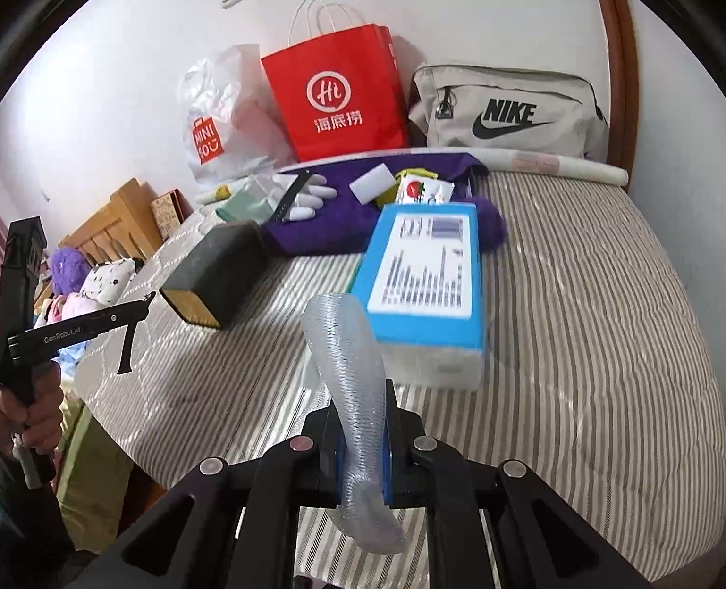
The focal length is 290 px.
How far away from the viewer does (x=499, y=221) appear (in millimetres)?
272

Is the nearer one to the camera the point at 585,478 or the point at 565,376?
the point at 585,478

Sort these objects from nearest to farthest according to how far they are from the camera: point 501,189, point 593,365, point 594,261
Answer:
1. point 593,365
2. point 594,261
3. point 501,189

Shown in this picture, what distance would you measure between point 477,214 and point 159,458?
15.35 inches

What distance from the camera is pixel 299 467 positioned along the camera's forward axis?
0.215 feet

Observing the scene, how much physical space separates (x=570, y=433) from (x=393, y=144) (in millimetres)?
525

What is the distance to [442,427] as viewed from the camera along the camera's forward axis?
175mm

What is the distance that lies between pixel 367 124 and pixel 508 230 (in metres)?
0.340

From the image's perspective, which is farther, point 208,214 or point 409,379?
point 208,214

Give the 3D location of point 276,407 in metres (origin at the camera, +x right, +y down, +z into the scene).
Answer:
(-0.069, 0.089, 0.211)

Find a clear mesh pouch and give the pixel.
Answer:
(352, 369)

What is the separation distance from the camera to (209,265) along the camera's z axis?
27.0cm

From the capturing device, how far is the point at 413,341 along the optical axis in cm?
15.8

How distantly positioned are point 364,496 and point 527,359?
0.556 feet

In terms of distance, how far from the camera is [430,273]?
0.190 m

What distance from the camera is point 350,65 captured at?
395 millimetres

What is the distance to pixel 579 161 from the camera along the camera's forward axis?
1.118 ft

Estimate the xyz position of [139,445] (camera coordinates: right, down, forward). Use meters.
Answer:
(-0.232, 0.150, 0.202)
